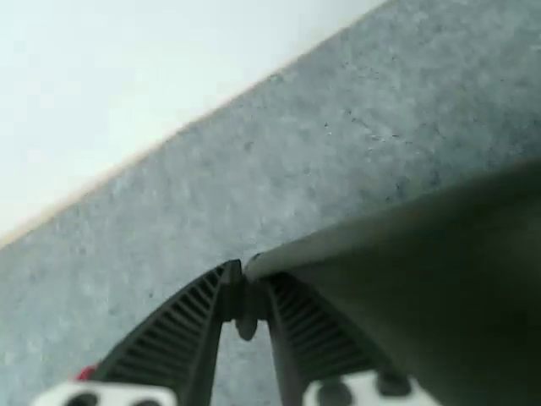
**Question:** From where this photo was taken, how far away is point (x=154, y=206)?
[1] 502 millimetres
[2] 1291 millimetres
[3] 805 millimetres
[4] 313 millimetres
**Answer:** [4]

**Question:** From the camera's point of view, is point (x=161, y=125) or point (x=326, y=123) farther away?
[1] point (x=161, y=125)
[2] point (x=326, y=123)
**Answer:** [1]

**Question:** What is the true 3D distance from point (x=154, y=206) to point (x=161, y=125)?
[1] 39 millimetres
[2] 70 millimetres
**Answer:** [2]

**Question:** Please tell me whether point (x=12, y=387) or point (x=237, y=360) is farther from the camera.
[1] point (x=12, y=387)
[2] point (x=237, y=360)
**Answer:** [1]

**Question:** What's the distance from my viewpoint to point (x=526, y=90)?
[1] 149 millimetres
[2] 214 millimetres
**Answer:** [2]

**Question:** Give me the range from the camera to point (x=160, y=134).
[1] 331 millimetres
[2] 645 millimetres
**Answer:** [1]

